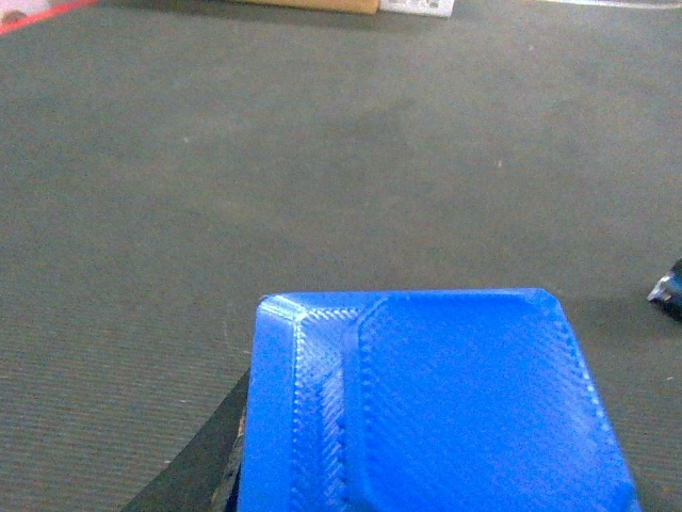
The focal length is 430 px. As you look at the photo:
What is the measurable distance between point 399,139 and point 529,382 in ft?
1.317

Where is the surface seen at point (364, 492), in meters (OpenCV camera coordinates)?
(0.002, 0.027, 0.051)

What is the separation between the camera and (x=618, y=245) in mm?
317

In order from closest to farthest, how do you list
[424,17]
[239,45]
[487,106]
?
[487,106], [239,45], [424,17]

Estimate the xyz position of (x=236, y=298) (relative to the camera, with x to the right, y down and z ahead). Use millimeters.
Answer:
(-69, 19, 258)

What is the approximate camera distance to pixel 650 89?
1.977ft

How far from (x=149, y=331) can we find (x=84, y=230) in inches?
4.47

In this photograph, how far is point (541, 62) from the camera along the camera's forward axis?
2.193 ft

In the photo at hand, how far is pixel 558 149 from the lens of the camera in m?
0.439

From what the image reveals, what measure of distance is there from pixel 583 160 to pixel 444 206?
0.182 m

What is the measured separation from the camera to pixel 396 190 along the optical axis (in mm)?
361

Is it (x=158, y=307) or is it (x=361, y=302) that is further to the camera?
(x=158, y=307)

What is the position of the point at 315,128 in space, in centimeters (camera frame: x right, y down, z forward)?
(-3.6, -14.2, 44.4)

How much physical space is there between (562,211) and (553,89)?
12.53 inches

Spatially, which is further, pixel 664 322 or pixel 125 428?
pixel 664 322

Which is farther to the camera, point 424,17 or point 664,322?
point 424,17

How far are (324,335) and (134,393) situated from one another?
18.4cm

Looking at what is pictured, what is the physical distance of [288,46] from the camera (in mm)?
654

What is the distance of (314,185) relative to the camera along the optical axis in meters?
0.360

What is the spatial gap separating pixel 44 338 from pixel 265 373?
0.227 m

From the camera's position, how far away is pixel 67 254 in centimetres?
27.9

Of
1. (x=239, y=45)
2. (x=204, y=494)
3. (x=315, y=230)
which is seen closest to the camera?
(x=204, y=494)

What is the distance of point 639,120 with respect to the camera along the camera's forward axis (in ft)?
1.684
